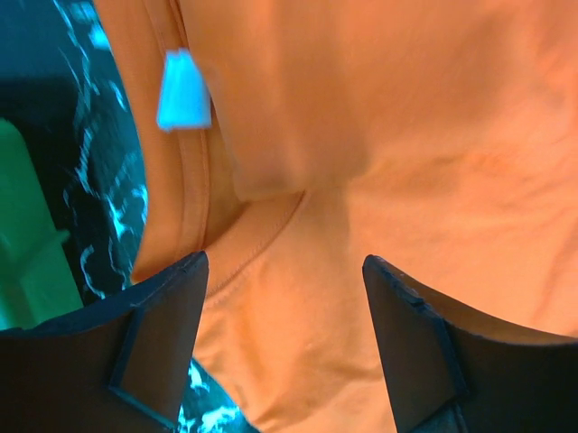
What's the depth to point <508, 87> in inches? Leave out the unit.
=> 5.7
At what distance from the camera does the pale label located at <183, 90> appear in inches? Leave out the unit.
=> 5.1
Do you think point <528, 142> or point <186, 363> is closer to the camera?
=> point <186, 363>
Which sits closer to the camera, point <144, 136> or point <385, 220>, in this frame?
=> point <144, 136>
